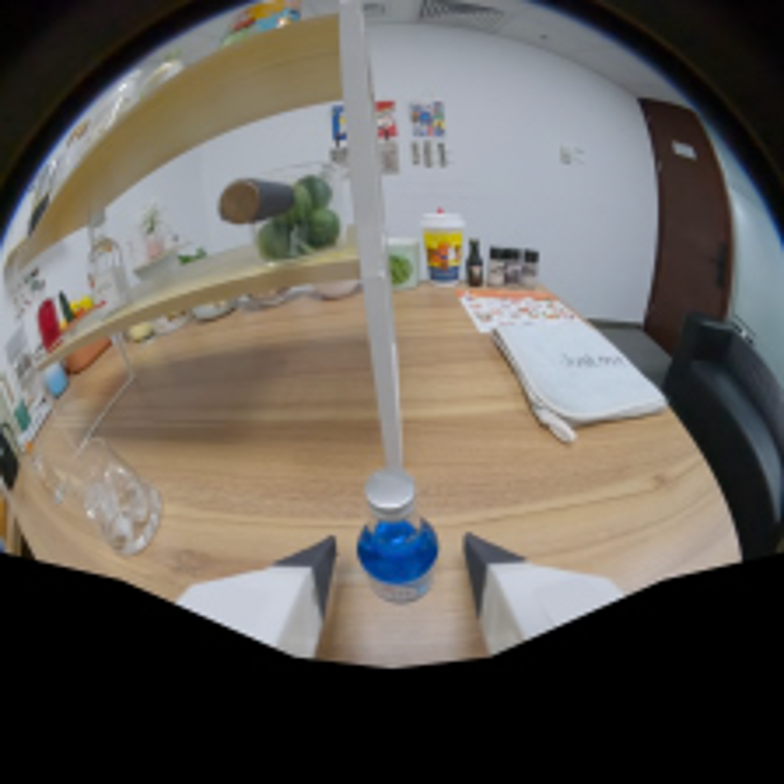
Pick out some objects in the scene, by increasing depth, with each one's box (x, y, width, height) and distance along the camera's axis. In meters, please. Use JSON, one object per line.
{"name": "blue liquid bottle", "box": [357, 469, 81, 133], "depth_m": 0.122}
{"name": "wooden shelf", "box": [38, 231, 322, 140], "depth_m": 0.156}
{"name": "white zipper pouch", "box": [494, 318, 174, 123], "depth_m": 0.287}
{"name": "spice jar", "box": [504, 248, 18, 39], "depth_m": 0.546}
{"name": "small dark bottle", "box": [466, 238, 17, 49], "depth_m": 0.556}
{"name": "spice jar", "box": [522, 248, 17, 42], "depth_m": 0.561}
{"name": "spice jar", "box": [486, 248, 18, 39], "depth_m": 0.565}

